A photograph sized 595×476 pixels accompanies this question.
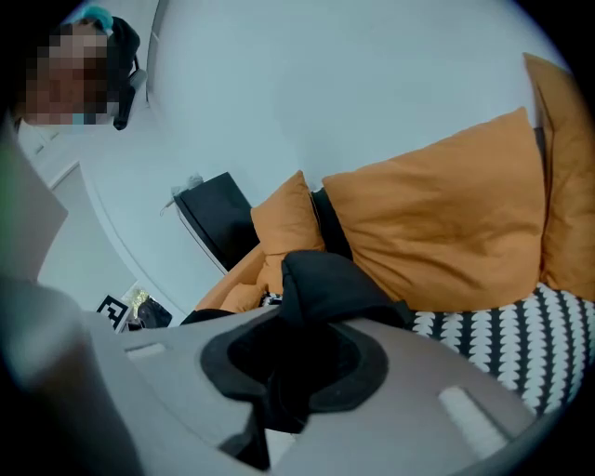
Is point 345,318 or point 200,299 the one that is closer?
point 345,318

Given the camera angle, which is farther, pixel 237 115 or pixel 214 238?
pixel 214 238

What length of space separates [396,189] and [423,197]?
0.052 meters

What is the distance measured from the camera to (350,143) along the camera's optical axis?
375 millimetres

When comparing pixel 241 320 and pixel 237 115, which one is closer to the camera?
pixel 241 320

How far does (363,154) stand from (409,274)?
14.21 inches

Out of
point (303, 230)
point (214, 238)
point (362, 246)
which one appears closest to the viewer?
point (362, 246)

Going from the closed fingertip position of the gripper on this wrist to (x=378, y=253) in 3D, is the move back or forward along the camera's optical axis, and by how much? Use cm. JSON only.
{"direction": "forward", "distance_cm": 18.8}

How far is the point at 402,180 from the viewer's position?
0.698ft

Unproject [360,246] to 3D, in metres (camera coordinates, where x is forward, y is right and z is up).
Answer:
(0.335, 0.158, -0.023)

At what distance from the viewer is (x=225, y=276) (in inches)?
26.21

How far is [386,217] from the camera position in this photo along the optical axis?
25.4 centimetres

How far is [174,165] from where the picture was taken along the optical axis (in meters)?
1.056

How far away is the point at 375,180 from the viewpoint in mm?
256

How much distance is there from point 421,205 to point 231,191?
0.970m

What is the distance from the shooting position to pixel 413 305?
242 millimetres

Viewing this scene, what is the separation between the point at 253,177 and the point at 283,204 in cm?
36.6

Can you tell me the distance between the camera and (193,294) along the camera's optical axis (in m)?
1.124

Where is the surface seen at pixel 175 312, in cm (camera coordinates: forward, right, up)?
(99.9, -117.2, -72.1)

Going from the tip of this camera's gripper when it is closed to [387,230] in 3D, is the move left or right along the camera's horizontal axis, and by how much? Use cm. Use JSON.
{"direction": "right", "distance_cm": 19.2}

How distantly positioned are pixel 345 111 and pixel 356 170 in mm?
218

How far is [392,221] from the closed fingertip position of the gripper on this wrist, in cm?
25.7

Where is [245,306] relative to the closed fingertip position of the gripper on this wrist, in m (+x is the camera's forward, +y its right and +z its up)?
(0.375, -0.187, -0.205)

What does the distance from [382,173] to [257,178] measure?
2.153ft

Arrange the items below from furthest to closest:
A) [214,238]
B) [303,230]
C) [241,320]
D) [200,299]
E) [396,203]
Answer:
[200,299], [214,238], [303,230], [396,203], [241,320]

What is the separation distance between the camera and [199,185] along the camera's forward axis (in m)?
0.732

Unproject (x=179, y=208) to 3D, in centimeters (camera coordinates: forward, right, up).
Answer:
(66.1, -67.4, 16.8)
